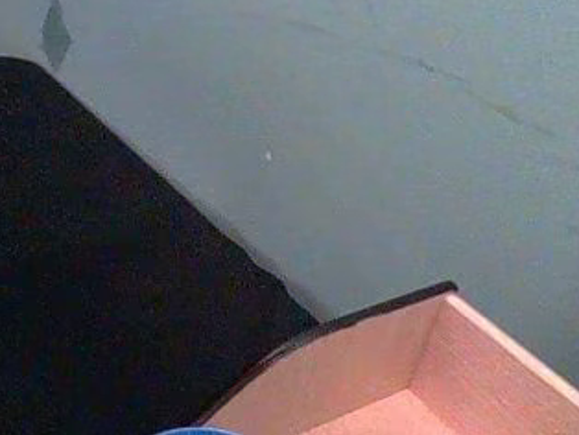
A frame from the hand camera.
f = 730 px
Input: Depth reading at the point at 174,199? [millimeters]
Output: 579
Input: Please compute the straight-line distance between the point at 109,316 and the point at 220,159. [millimeters]
Output: 153
Input: the point at 137,369 further from lens than the point at 220,159
(yes/no)
Output: no
